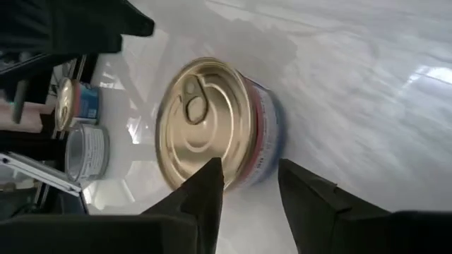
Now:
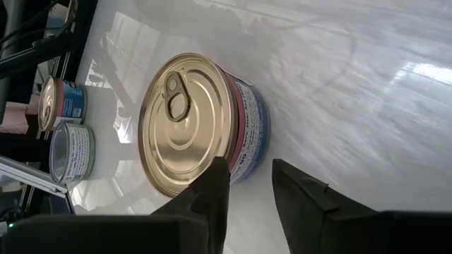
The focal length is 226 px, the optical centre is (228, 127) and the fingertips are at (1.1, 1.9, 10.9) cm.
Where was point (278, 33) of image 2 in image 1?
[295, 38]
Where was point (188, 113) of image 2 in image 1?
[206, 117]
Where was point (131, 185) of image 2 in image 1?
[145, 186]
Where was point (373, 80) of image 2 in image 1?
[396, 86]
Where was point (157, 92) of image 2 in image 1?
[175, 95]
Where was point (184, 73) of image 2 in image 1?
[203, 76]
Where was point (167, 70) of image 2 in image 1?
[185, 73]
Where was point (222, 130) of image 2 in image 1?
[240, 134]
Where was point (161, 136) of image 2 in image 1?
[178, 138]
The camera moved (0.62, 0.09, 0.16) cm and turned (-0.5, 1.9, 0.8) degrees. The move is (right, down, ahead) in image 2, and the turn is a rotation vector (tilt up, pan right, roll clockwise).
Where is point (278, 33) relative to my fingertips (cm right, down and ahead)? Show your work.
In image 1: (295, 38)
Lens distortion: small
Without the rotation = (295, 38) rotated by (0.5, -1.9, -0.8) degrees = (286, 36)
Shift in x = 286 - 278 = 8 px, too small to triangulate
Depth by eye ≈ 14.7 cm
Right of the camera = (x - centre x) · depth / focal length = (278 - 228) · 14.7 / 226 = 3.3 cm
Down from the camera = (y - centre y) · depth / focal length = (33 - 127) · 14.7 / 226 = -6.1 cm
Offset = (right, down, depth) - fingertips = (3.3, -6.1, 14.7) - (1.1, 1.9, 10.9) = (2.2, -8.0, 3.8) cm
If I closed now, would that point be between the fingertips? no
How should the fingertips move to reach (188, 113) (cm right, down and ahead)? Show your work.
In image 1: (206, 117)
Lens distortion: small
Without the rotation = (206, 117) rotated by (0.5, -1.9, -0.8) degrees = (198, 115)
Shift in x = 198 - 188 = 10 px
Pixels from centre = 198 - 228 = -30 px
Depth = (focal length · move right - pixels from centre · move ahead) / shift = (226 · 0.62 - (-30) · 0.16) / 10 = (140.12 - (-4.8)) / 10 = 144.92 / 10 = 14.5 cm
Right of the camera = (x - centre x) · depth / focal length = (188 - 228) · 14.5 / 226 = -2.6 cm
Down from the camera = (y - centre y) · depth / focal length = (113 - 127) · 14.5 / 226 = -0.9 cm
Offset = (right, down, depth) - fingertips = (-2.6, -0.9, 14.5) - (1.1, 1.9, 10.9) = (-3.7, -2.8, 3.6) cm
If I closed now, would that point be between the fingertips? no
